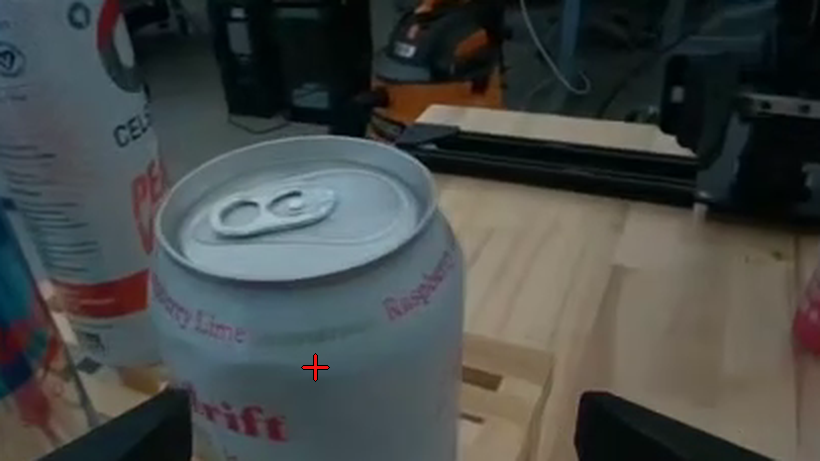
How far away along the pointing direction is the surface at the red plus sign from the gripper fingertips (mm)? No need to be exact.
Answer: ~8 mm
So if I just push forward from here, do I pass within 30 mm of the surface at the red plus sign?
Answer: Yes
